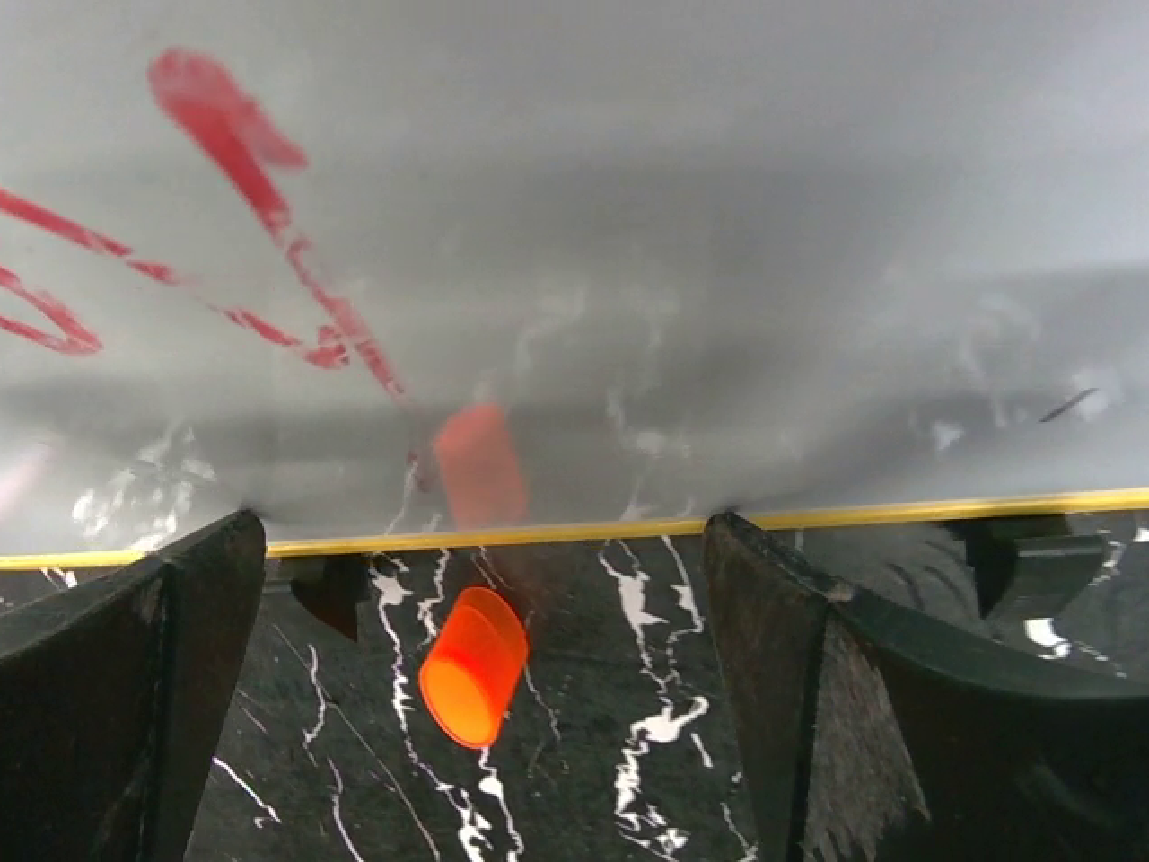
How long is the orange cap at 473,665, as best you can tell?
roughly 1.4 inches
